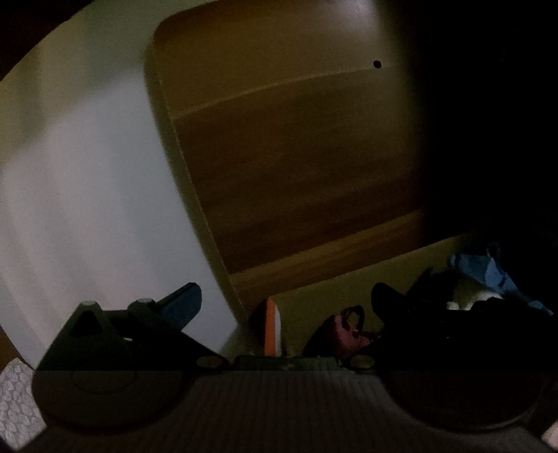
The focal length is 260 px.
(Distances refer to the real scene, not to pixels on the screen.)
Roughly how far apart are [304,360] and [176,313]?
80 mm

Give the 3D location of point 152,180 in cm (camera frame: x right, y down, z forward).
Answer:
(-17.0, -5.5, 29.2)

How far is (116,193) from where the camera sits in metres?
0.28

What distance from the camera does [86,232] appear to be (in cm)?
28.4

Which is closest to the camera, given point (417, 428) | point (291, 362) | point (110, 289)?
point (417, 428)

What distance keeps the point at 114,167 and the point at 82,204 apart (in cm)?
7.4

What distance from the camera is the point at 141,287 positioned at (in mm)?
321

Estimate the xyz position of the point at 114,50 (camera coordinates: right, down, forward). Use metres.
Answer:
(-0.233, -0.234, 0.232)

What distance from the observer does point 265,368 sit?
0.200ft

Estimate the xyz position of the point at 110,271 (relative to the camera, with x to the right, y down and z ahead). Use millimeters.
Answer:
(-252, 66, 305)

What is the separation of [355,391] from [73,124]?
400 millimetres

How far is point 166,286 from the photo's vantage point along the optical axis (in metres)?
0.33

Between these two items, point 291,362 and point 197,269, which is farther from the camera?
point 197,269

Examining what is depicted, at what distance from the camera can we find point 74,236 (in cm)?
28.0

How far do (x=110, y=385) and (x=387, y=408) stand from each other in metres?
0.06

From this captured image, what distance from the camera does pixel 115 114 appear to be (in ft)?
0.85

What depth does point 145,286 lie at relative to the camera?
322 millimetres

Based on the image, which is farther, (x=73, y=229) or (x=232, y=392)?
(x=73, y=229)

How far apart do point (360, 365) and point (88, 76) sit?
16.22 inches

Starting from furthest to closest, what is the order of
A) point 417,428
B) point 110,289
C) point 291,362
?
point 110,289 → point 291,362 → point 417,428

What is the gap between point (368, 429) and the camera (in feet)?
0.12

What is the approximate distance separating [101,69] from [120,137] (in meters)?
0.11
